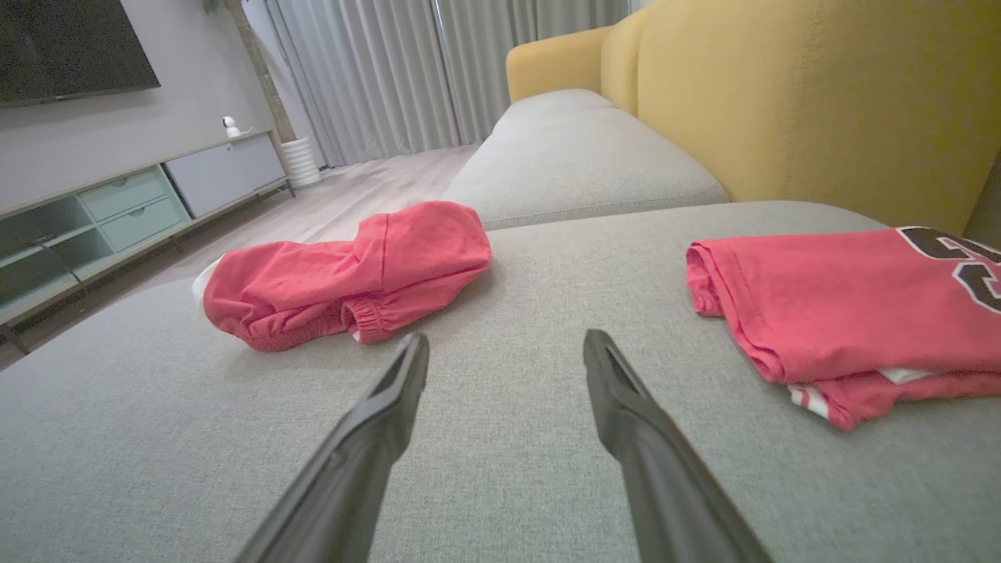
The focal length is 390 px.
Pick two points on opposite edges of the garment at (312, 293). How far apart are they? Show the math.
Actual size ≈ 24.1 cm
Edge pixels: (209, 320), (491, 249)
Apparent size = √((491 - 209)² + (320 - 249)²) = 291 px
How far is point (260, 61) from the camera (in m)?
2.932
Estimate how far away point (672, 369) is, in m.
0.240
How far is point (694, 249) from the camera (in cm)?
30.5
